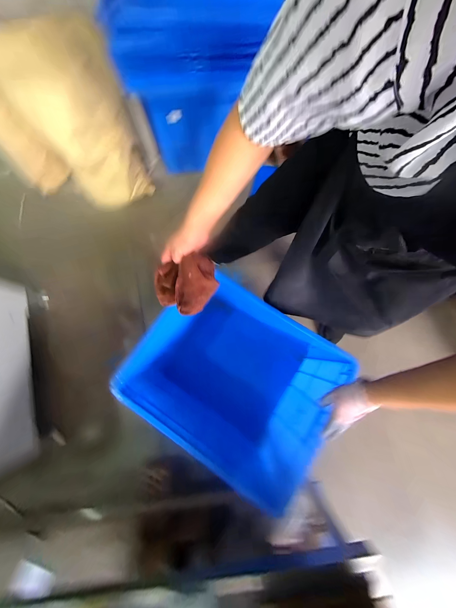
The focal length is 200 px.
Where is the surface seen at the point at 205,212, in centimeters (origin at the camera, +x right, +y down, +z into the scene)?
(-4.2, -17.1, 37.8)

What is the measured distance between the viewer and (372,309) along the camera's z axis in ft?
1.838

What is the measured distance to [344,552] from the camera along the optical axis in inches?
20.35

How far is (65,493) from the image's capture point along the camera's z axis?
0.943 m

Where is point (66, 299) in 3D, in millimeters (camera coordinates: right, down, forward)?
(-903, -28, 1129)

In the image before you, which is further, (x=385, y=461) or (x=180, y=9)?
(x=385, y=461)

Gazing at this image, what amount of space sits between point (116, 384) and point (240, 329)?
2.360 feet

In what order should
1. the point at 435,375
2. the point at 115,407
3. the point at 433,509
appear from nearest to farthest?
the point at 435,375 → the point at 433,509 → the point at 115,407

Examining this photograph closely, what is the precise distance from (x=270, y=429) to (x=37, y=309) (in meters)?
1.265

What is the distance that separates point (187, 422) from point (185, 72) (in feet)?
3.994

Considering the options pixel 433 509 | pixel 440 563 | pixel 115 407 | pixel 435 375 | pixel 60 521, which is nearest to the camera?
pixel 435 375

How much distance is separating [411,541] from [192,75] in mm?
1588

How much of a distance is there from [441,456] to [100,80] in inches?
77.76

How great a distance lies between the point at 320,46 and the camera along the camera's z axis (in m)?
0.133

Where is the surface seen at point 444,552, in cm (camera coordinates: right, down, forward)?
(62.6, 72.0, 58.6)

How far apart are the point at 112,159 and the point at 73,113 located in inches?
7.21

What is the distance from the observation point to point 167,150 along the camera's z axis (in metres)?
1.056

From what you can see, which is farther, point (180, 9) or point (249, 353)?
point (249, 353)

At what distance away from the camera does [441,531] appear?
62.3 cm

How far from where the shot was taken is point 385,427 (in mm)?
884

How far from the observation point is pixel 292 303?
67.8cm

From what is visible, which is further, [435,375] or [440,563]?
[440,563]

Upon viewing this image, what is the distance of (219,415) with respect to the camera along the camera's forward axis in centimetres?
86.6
